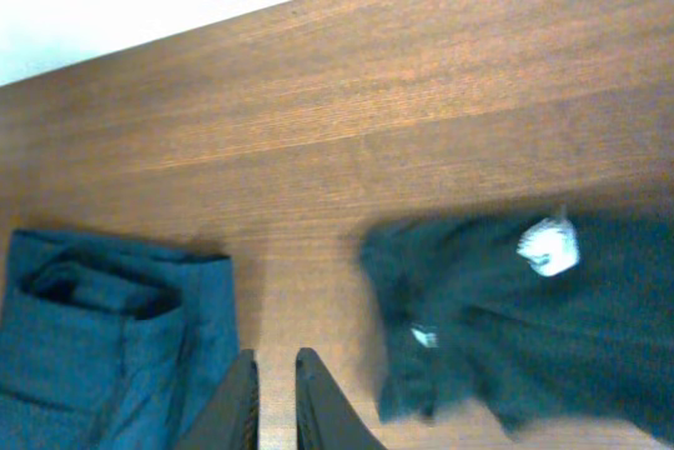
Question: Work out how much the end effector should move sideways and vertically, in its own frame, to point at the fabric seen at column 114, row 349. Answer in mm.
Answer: 147 to the left, 183 down

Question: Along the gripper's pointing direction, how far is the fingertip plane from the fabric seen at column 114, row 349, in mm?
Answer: 202

